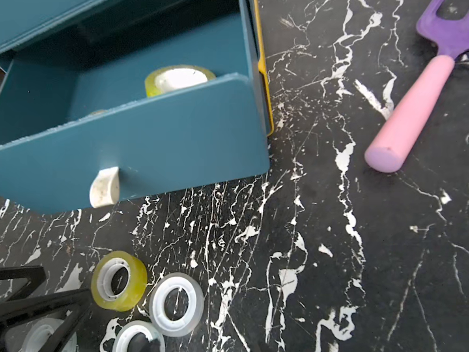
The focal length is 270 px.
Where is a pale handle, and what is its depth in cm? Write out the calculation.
Pixel: (394, 142)
Edges: (376, 169), (451, 57)
Size in the image = √((451 - 376)² + (169 - 57)²) = 135 px
True size ≈ 10.5 cm
Depth = focal length × true size / size in the image = 270 × 10.5 / 135 = 21.0 cm
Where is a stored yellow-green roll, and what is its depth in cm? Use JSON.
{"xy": [118, 301], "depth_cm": 22.9}
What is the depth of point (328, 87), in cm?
26.2
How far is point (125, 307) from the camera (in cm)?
23.4
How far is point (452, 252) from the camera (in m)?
0.174
